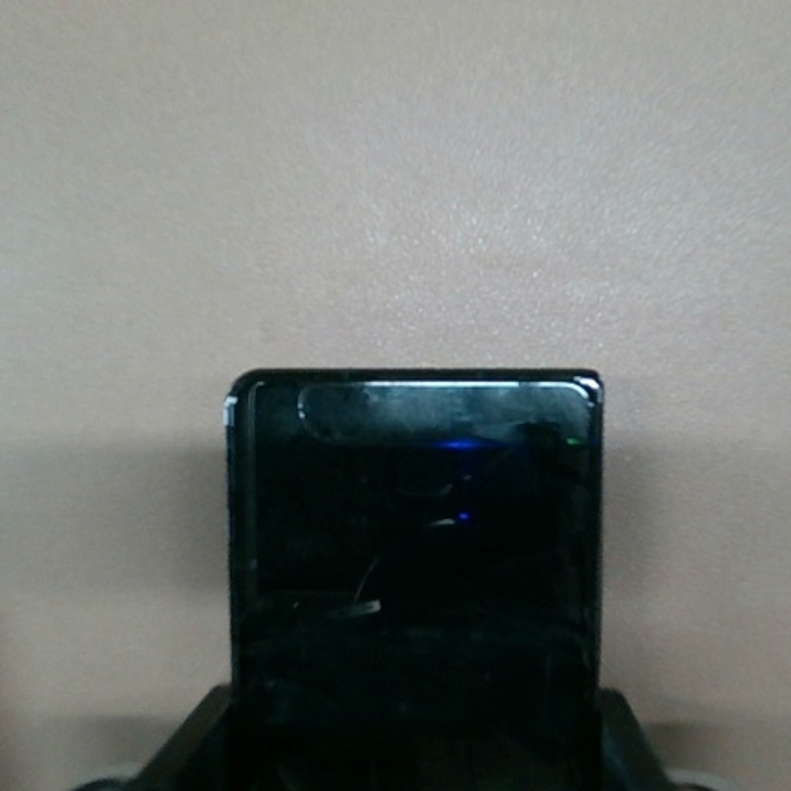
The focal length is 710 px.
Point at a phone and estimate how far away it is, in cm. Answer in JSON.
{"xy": [413, 510], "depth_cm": 13.1}
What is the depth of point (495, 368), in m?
0.139
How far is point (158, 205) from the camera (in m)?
0.136
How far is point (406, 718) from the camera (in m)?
0.133
